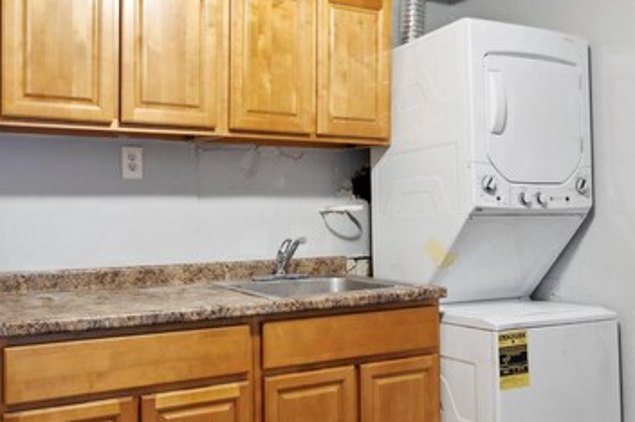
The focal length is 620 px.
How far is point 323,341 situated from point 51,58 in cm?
133

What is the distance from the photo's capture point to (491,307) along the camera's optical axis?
259 centimetres

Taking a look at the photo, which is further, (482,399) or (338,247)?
(338,247)

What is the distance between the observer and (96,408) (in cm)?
170

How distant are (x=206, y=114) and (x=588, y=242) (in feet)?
5.48

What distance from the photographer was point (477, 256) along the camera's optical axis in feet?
8.54

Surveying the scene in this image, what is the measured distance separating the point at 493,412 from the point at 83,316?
1448mm

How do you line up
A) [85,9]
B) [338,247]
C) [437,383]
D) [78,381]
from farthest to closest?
[338,247] → [437,383] → [85,9] → [78,381]

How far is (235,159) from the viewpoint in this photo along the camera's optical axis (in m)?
2.73

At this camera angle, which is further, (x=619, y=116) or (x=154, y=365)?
(x=619, y=116)

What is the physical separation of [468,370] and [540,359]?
253 mm

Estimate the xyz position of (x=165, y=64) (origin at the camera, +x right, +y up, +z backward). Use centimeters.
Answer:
(-55, 53, -218)

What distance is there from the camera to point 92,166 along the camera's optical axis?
2.39 metres

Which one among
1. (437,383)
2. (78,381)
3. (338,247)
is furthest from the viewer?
(338,247)

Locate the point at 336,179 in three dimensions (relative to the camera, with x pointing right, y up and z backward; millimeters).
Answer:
(82, 152, -3029)

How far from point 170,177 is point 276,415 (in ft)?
3.55

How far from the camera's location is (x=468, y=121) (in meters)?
2.41

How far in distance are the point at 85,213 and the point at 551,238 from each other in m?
1.92

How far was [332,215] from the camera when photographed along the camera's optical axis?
2997 mm

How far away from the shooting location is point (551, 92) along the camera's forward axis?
258 centimetres

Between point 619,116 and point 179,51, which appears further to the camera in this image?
point 619,116

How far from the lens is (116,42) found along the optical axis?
82.3 inches

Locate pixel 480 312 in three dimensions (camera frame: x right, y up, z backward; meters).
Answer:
(0.61, -0.39, -2.44)
